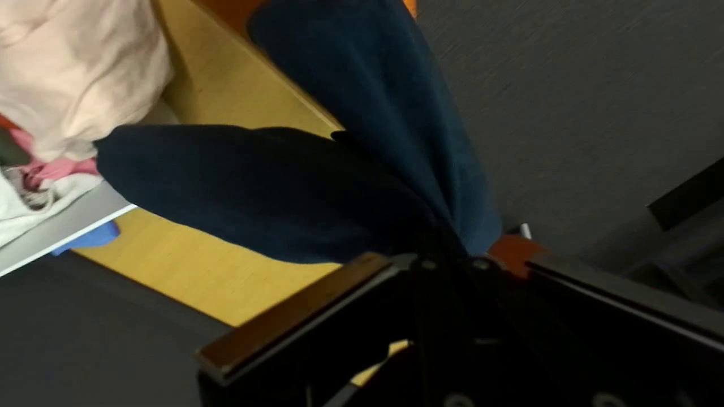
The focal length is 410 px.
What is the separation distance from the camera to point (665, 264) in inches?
82.03

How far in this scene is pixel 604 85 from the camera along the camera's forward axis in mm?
1503

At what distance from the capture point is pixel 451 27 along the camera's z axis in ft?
4.384

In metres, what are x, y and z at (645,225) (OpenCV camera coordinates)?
(1.321, 0.095, 1.943)

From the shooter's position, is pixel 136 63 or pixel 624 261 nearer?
pixel 136 63

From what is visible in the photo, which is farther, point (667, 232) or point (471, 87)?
point (667, 232)

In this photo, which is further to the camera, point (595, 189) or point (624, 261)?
point (624, 261)

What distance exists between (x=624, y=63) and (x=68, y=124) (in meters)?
1.657

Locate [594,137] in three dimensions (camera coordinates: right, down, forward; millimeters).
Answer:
(905, -266, 1628)

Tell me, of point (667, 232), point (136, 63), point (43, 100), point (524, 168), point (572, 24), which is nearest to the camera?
point (43, 100)

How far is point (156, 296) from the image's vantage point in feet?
2.604

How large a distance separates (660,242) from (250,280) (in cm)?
206.8

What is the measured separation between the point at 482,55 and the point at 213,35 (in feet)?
3.580

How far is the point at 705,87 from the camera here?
153.4cm

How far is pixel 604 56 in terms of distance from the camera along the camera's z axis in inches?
56.55

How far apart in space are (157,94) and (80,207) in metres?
0.227

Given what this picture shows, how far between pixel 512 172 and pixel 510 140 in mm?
155

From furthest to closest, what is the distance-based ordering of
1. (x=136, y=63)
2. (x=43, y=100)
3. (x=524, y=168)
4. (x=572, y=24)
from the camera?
(x=524, y=168), (x=572, y=24), (x=136, y=63), (x=43, y=100)

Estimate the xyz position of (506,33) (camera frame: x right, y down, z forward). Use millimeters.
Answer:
(470, -565, 1363)

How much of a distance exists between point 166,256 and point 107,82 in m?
0.425

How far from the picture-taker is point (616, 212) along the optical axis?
73.90 inches

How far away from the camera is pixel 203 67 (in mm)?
552

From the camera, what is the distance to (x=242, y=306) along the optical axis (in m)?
0.834
